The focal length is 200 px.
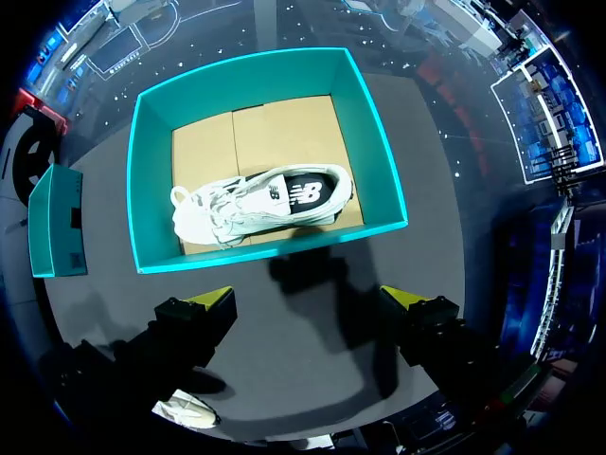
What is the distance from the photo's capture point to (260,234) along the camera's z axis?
34.8 cm

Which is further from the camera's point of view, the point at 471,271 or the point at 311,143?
the point at 471,271

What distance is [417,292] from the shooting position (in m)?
0.374

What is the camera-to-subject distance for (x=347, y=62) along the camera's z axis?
25.3 cm

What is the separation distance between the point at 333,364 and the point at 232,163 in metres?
0.459

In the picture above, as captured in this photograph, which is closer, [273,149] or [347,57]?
[347,57]

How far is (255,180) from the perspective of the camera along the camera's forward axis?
0.253 metres

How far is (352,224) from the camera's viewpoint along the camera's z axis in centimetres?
36.3

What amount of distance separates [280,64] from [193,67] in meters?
0.315

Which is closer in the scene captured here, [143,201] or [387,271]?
[143,201]

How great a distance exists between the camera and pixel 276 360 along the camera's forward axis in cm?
33.5

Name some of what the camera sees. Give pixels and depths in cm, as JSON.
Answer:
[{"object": "shoebox", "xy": [257, 59], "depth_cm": 23.6}]

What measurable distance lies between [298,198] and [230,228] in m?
0.111

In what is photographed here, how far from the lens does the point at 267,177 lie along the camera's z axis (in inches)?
10.05

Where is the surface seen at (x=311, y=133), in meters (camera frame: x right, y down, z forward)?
(0.007, -0.166, 0.367)

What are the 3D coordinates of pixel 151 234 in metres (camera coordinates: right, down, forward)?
(-0.241, 0.025, 0.243)

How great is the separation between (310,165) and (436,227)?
328 millimetres

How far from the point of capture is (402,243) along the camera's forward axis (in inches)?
14.89
